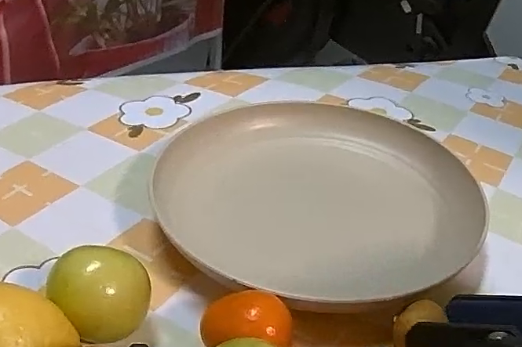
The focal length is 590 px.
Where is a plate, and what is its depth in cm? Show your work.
Location: (187, 192)
Edges: (150, 187), (488, 227)
Size in pixels = sqrt((488 - 150)**2 + (227 - 187)**2) = 340 px
Real size ~ 19.0 cm
Distance from the camera = focal length * real size / size in pixels = 590 * 19.0 / 340 = 33.0 cm
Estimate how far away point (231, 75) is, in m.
0.513
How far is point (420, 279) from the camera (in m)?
0.299
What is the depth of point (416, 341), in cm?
24.0
